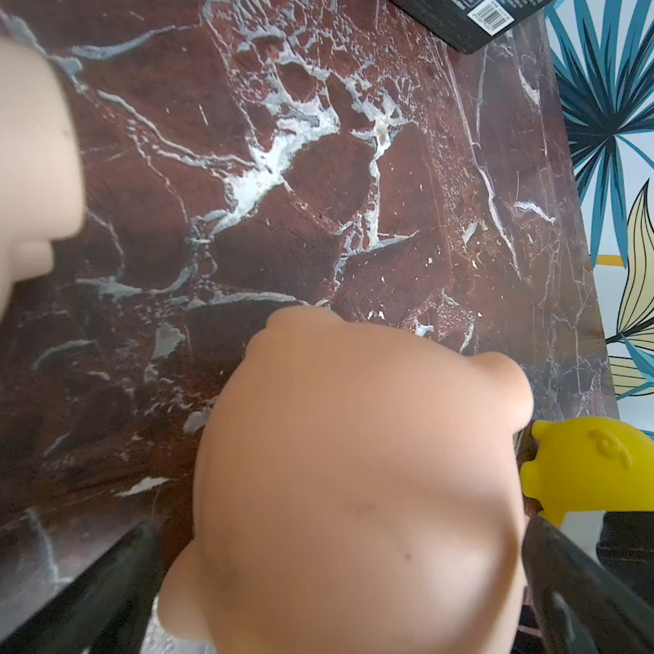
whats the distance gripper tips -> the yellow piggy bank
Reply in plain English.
Close to 11.0 inches.
